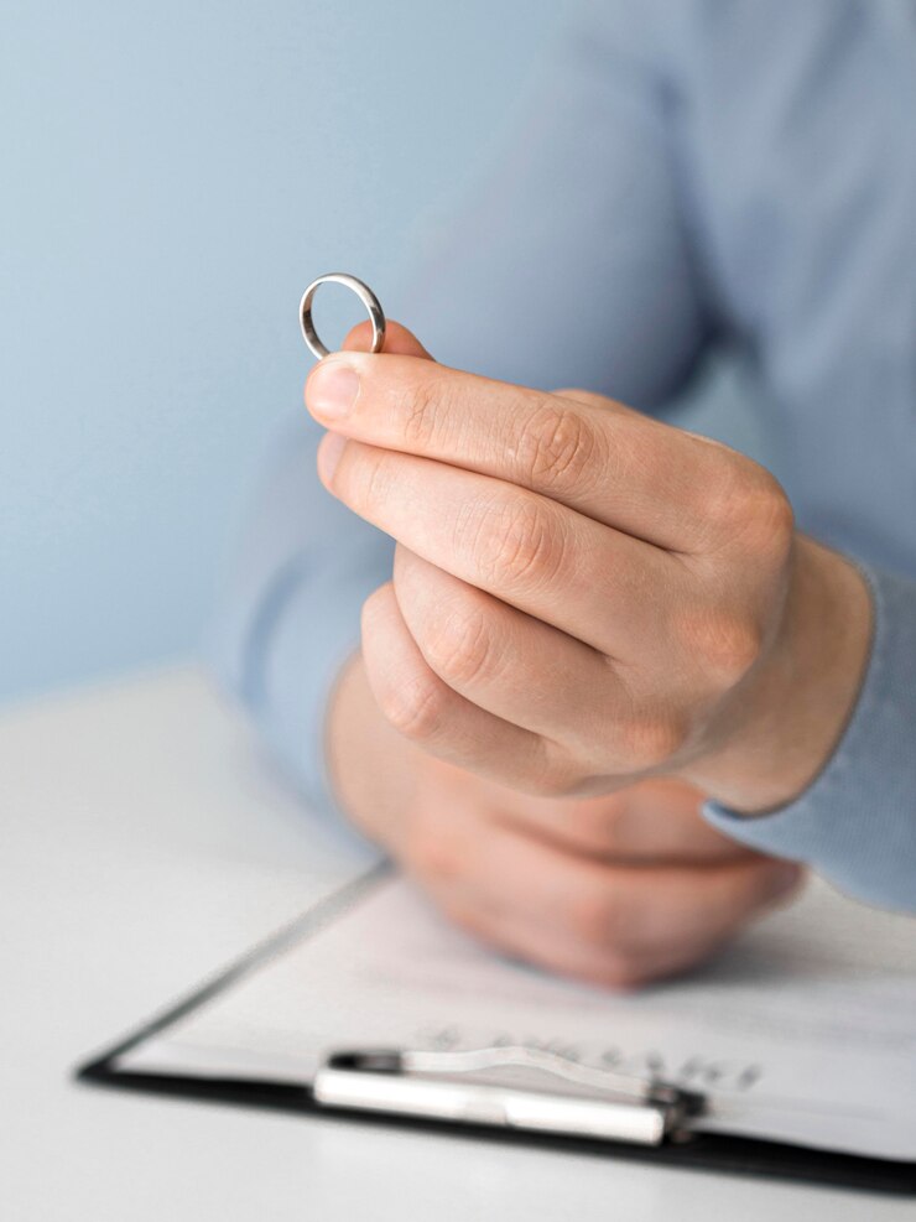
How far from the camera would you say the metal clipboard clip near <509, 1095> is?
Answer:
It's roughly 0.615 metres from the lens.
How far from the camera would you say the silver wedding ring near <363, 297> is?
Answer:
It's roughly 0.535 metres from the lens.
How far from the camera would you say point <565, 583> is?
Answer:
It's roughly 0.538 metres from the lens.
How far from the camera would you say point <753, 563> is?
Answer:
It's roughly 0.562 metres from the lens.
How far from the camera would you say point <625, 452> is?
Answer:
It's roughly 0.539 metres from the lens.
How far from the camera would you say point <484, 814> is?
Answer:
It's roughly 0.782 metres from the lens.
